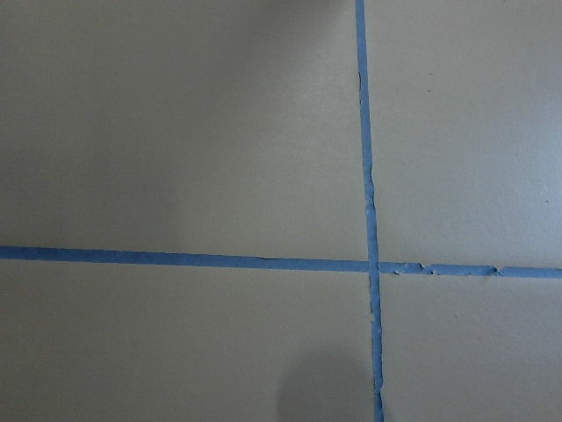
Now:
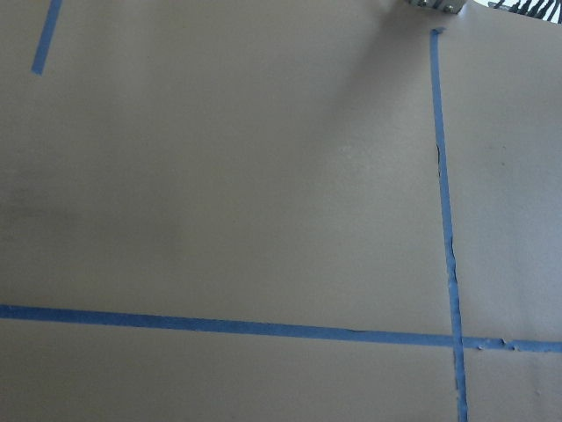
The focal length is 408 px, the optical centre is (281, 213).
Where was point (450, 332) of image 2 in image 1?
[366, 258]
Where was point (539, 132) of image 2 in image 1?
[469, 58]
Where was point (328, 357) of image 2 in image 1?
[237, 284]
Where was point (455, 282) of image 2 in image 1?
[373, 209]
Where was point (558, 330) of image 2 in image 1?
[480, 254]
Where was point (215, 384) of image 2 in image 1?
[116, 313]
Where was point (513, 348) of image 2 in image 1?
[431, 272]
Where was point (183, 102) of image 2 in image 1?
[81, 29]
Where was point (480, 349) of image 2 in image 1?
[397, 274]
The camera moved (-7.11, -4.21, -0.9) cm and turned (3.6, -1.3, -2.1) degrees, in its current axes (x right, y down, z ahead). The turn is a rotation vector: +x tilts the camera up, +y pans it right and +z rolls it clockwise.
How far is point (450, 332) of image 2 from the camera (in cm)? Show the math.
In image 1: (366, 258)
Lens distortion: small
With the camera's turn undone = (366, 258) rotated by (-3.6, 1.3, 2.1) degrees = (374, 288)
Parallax in x = 374 - 450 = -76 px
Pixels from centre = 374 - 281 = 93 px
Depth = (focal length * move right - pixels from centre * move ahead) / parallax = (408 * (-7.11) - 93 * (-0.9)) / (-76) = (-2900.88 - (-83.7)) / (-76) = -2817.18 / (-76) = 37.1 cm
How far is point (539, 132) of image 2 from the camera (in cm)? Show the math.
In image 1: (469, 58)
Lens distortion: small
With the camera's turn undone = (469, 58) rotated by (-3.6, 1.3, 2.1) degrees = (481, 92)
Parallax in x = 481 - 539 = -58 px
Pixels from centre = 481 - 281 = 200 px
Depth = (focal length * move right - pixels from centre * move ahead) / parallax = (408 * (-7.11) - 200 * (-0.9)) / (-58) = (-2900.88 - (-180)) / (-58) = -2720.88 / (-58) = 46.9 cm
